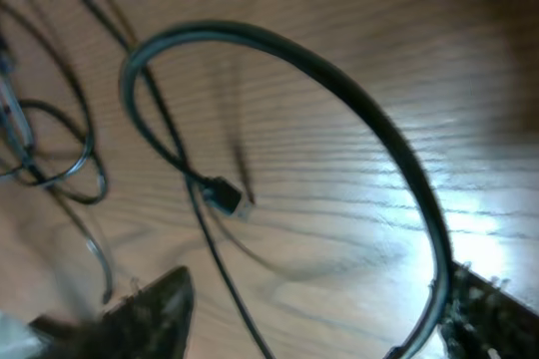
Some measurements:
Input: Compute the lateral displacement of the small plug at (224, 197) from the center of the fingertips.
Output: 0.046 metres to the left
Input: With 0.2 metres more along my pointing direction, would I still be short of the small plug at (224, 197)?
Output: no
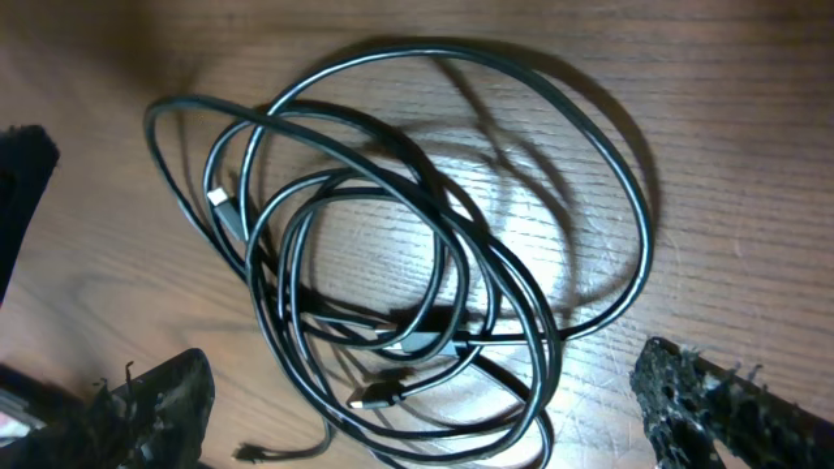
Input: Compute the lateral displacement of the small plug at (381, 395) from the center of the fingertips.
Output: 0.017 metres to the left
